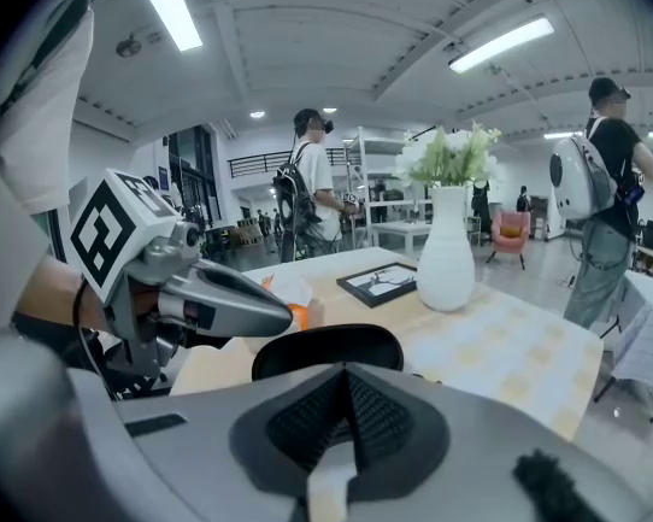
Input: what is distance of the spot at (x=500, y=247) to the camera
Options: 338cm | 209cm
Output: 209cm
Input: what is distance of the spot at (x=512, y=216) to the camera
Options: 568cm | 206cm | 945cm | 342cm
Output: 206cm
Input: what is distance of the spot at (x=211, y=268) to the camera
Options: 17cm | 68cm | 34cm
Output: 17cm
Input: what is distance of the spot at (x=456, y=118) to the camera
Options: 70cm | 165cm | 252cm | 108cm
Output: 252cm
